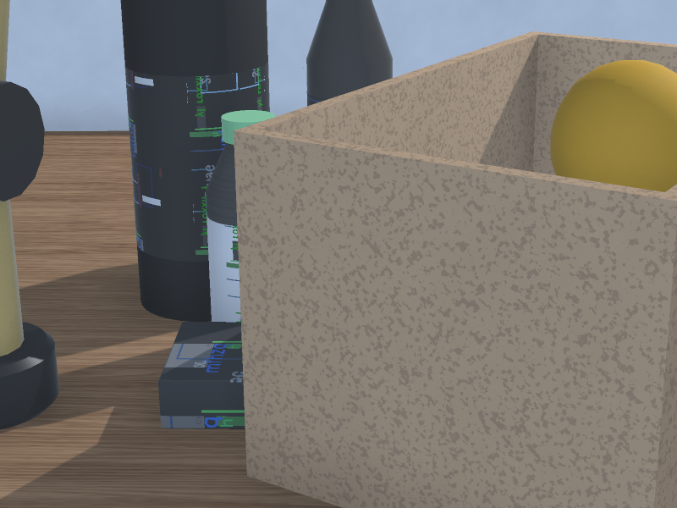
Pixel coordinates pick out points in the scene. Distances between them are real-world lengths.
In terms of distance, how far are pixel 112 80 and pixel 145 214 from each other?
513mm

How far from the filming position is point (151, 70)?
75.1 centimetres

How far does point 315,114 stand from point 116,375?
21.9 centimetres

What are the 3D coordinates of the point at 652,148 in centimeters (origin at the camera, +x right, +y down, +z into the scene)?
(15.4, -5.2, 62.8)

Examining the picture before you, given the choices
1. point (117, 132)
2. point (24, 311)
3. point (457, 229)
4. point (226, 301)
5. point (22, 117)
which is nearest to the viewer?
point (457, 229)

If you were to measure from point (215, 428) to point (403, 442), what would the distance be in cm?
14.1

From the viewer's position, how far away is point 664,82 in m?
0.64

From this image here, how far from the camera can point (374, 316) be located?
1.780 ft

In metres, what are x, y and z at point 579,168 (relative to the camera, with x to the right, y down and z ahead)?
(0.122, -0.043, 0.645)

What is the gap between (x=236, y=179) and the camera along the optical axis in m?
0.56

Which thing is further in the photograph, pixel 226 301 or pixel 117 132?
pixel 117 132

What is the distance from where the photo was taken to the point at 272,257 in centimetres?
56.5

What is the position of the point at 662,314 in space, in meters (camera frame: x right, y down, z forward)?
(0.119, 0.022, 0.468)

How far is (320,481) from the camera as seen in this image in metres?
0.59

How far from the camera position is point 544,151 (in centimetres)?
80.2

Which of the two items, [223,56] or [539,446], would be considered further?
[223,56]

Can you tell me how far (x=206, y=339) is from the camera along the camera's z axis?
2.296 ft

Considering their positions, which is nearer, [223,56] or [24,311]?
[223,56]

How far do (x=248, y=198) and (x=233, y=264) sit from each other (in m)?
0.16

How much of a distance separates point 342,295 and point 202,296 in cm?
25.8

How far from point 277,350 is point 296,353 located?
10 mm

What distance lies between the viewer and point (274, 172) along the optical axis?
1.807ft

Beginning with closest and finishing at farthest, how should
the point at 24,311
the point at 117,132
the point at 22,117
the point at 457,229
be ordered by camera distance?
the point at 457,229 → the point at 22,117 → the point at 24,311 → the point at 117,132
